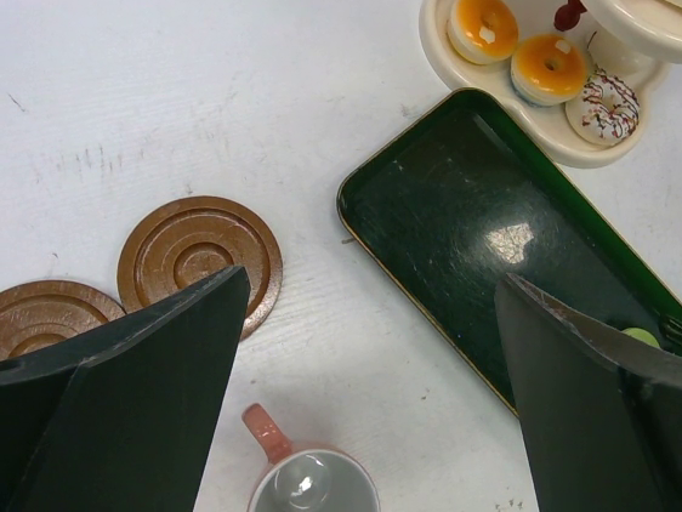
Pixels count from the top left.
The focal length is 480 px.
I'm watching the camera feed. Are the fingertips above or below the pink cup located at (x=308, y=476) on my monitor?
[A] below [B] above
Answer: B
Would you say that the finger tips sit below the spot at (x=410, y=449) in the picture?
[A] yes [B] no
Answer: B
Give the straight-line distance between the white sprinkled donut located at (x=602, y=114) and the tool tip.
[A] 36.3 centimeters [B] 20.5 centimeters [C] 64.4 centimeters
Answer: A
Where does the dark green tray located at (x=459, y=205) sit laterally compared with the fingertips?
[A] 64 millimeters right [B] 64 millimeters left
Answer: A
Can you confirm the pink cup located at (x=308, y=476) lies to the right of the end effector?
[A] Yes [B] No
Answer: B
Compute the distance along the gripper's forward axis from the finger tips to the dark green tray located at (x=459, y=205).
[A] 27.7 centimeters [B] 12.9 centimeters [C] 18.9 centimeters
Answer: C
